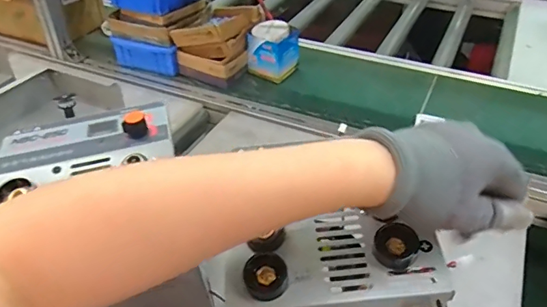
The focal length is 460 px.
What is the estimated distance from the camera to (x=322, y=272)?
0.330 m

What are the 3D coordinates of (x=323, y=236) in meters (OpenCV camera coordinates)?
(0.037, 0.062, 0.347)

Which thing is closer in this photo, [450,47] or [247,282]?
[247,282]

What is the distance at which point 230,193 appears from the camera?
0.263m

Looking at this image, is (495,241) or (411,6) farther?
(411,6)

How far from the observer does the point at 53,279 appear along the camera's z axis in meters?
0.224

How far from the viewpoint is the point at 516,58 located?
47.34 inches

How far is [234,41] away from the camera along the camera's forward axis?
1026 mm

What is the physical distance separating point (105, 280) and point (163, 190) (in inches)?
2.13

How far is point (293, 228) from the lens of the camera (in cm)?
35.2

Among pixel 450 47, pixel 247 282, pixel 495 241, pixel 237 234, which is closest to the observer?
pixel 237 234

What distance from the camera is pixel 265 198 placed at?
0.269 metres

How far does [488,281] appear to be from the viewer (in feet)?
2.127

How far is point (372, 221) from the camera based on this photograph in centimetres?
34.8

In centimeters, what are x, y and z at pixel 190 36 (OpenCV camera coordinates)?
(-18.5, -26.1, 103.8)

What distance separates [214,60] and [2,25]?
2.211ft

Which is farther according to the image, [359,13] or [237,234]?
[359,13]

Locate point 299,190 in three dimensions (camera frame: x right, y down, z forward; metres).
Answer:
(0.016, 0.022, 0.275)

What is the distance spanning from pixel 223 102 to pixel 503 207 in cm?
79.2

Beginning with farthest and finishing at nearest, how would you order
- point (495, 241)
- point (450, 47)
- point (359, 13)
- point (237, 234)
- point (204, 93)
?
point (359, 13)
point (450, 47)
point (204, 93)
point (495, 241)
point (237, 234)

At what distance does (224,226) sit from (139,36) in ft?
2.959

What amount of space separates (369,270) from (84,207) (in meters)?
0.197

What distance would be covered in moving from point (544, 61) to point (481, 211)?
110.8 centimetres
